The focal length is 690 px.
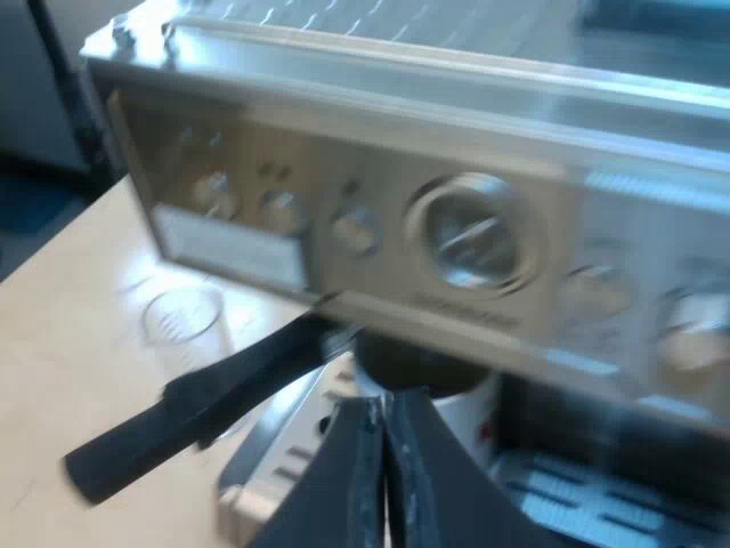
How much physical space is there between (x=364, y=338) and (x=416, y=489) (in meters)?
0.292

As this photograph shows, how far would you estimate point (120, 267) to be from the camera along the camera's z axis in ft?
2.225

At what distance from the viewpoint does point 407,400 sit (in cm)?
11.0

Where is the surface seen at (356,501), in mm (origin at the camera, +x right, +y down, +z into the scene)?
(-2, 25, 80)

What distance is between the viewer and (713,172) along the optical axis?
0.178 m

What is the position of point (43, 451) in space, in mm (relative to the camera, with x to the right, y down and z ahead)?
(-250, 124, 530)

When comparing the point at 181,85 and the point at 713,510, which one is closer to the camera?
the point at 181,85

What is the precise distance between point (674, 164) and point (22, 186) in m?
2.371

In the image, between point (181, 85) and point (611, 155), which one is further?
point (181, 85)

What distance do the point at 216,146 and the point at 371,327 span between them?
0.092 meters

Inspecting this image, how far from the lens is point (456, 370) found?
0.360 m

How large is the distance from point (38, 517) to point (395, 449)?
48.0 centimetres

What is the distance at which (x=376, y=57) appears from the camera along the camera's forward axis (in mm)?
226

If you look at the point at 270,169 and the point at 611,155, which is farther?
the point at 270,169

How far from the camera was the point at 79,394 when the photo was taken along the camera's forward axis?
0.568 m

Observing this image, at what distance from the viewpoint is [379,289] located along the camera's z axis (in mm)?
264

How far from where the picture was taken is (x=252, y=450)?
0.449 meters

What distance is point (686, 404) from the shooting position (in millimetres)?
235

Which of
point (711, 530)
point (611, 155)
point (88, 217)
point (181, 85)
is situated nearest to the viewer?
point (611, 155)

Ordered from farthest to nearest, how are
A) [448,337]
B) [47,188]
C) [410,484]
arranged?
1. [47,188]
2. [448,337]
3. [410,484]

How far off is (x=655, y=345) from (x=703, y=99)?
0.252ft

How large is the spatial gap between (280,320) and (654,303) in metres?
0.428

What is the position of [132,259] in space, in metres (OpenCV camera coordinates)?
(-0.237, -0.026, 0.685)
